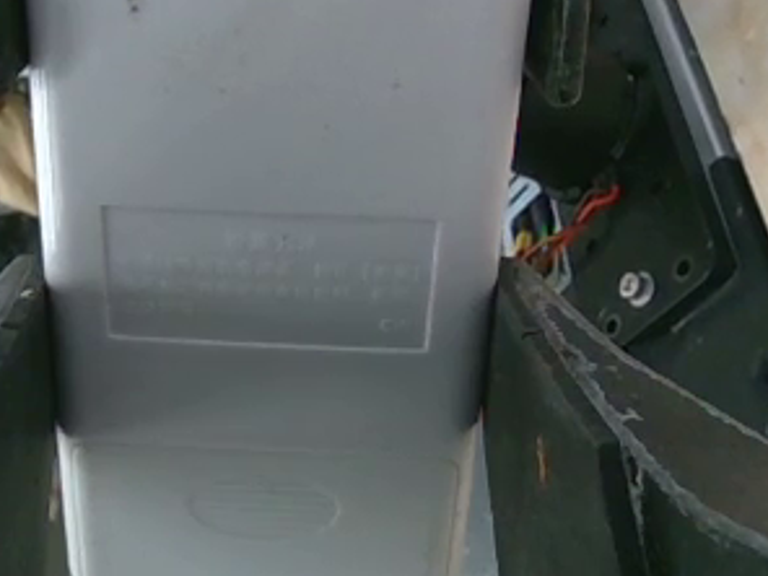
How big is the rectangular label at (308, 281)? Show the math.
Physical size ≈ 3.8 cm
Opposite edges: (105, 273), (434, 287)
Size in the image = √((434 - 105)² + (287 - 273)²) = 329 px
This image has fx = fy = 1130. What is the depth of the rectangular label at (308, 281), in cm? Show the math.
Depth = focal length · physical size / size in the image = 1130 · 3.8 / 329 = 13.1 cm
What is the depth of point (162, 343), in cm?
13.4
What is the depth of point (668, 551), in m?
0.073
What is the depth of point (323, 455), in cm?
14.0
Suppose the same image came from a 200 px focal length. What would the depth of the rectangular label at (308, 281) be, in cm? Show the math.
Depth = focal length · physical size / size in the image = 200 · 3.8 / 329 = 2.3 cm
